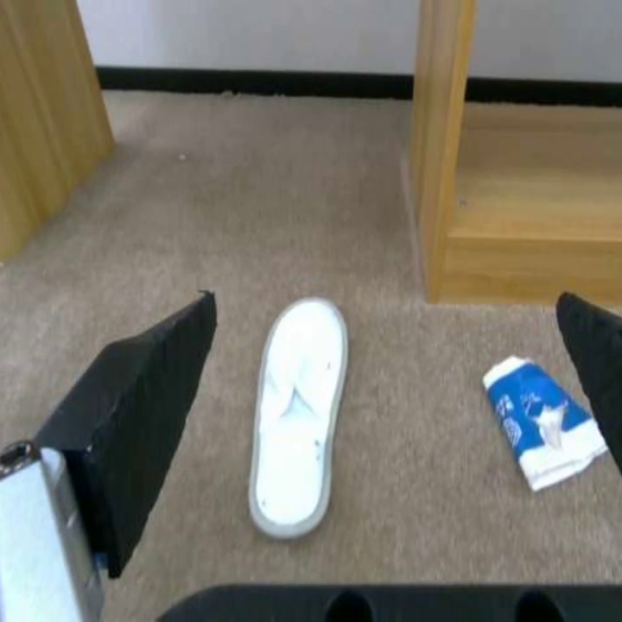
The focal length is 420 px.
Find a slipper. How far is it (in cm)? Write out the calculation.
Location: (299, 415)
Endpoints: (255, 412), (335, 423)
Span in pixels = sqrt((335 - 255)**2 + (423 - 412)**2) = 81 px
Real span ~ 9.2 cm
Distance from the camera = focal length * real span / span in pixels = 420 * 9.2 / 81 = 47.7 cm
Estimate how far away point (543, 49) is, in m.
1.02
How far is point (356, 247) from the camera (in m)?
0.71
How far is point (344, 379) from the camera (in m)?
0.53
